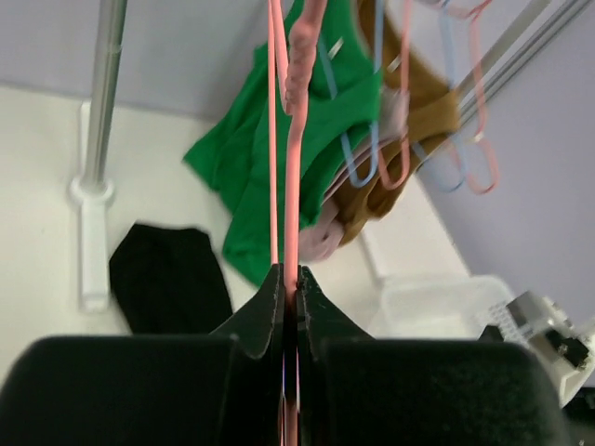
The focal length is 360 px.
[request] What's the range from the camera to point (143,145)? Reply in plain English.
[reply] It's 63.7 centimetres away.
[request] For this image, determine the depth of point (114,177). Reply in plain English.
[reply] Approximately 57.4 centimetres.
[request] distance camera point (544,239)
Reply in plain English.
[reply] Point (544,239) sits about 80.6 centimetres away.
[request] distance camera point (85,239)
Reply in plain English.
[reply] Approximately 47.7 centimetres.
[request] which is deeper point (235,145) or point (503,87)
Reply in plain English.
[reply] That's point (503,87).
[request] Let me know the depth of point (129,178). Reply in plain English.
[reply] It's 58.6 centimetres away.
